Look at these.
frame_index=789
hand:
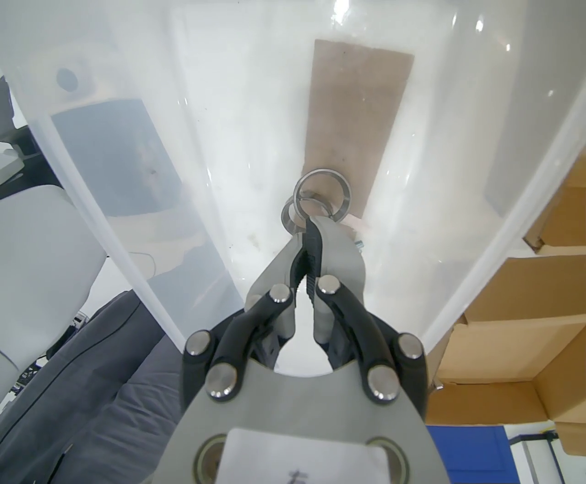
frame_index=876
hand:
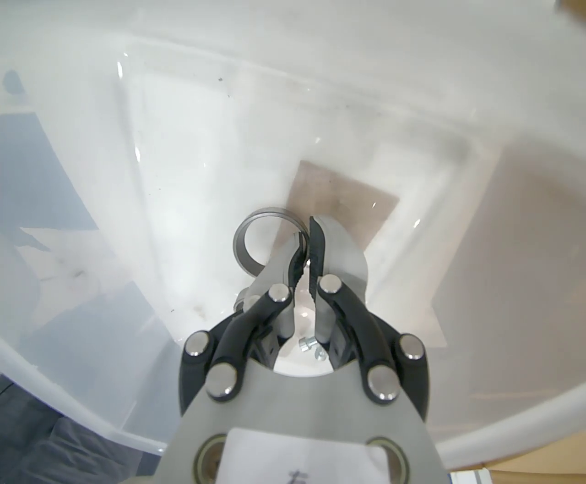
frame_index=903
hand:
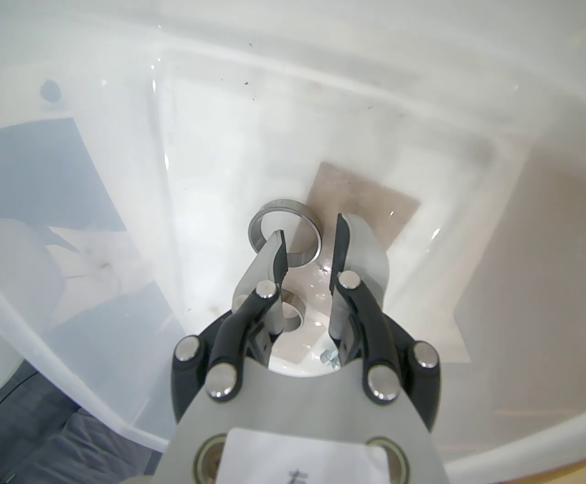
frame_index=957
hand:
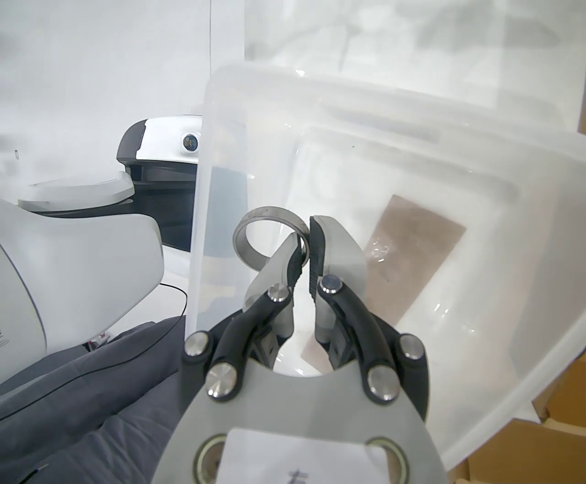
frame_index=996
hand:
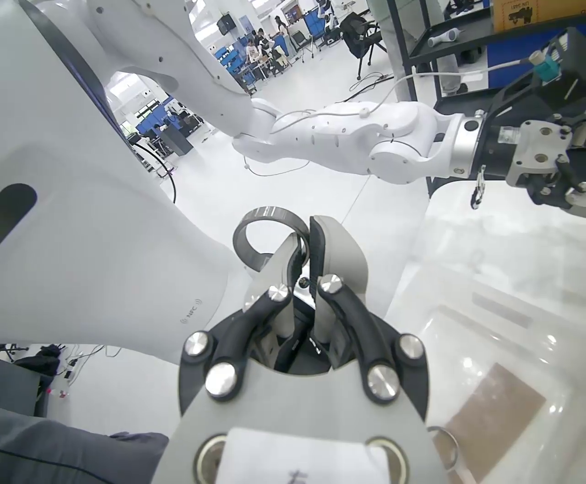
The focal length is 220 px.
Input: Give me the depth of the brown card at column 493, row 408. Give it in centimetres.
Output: Around 23.2 centimetres
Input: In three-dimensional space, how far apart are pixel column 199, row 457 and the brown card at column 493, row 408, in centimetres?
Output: Around 34.7 centimetres
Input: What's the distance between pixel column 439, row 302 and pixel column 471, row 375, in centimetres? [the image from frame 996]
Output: Around 10.2 centimetres
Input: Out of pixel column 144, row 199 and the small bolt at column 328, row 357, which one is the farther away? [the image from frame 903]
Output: The small bolt at column 328, row 357
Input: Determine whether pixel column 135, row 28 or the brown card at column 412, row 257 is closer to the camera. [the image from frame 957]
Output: The brown card at column 412, row 257
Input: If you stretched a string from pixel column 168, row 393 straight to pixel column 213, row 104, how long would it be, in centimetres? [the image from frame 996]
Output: Around 172.0 centimetres
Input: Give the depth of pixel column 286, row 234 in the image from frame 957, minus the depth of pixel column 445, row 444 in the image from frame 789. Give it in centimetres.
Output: -13.0 centimetres
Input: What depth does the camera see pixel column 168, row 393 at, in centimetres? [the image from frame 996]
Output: Around 131.5 centimetres
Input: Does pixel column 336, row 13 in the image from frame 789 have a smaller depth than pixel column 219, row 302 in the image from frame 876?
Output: Yes
